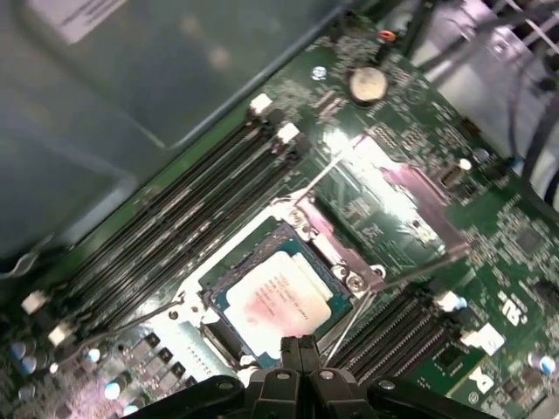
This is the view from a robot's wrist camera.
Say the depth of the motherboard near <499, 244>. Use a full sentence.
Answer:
The motherboard near <499, 244> lies at roughly 18.9cm from the camera.
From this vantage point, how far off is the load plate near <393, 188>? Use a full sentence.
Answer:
The camera is separated from the load plate near <393, 188> by 18.8cm.
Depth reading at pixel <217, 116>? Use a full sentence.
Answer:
As far as I can tell, pixel <217, 116> is 18.8cm from the camera.
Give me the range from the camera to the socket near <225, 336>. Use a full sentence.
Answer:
As far as I can tell, the socket near <225, 336> is 18.0cm from the camera.
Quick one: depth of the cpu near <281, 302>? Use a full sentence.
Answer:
The cpu near <281, 302> is at a depth of 17.6cm.
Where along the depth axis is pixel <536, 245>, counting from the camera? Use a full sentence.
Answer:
Pixel <536, 245> has a depth from the camera of 18.9cm.
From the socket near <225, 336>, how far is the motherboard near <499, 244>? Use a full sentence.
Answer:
Between the socket near <225, 336> and the motherboard near <499, 244>, the distance is 15.6cm.
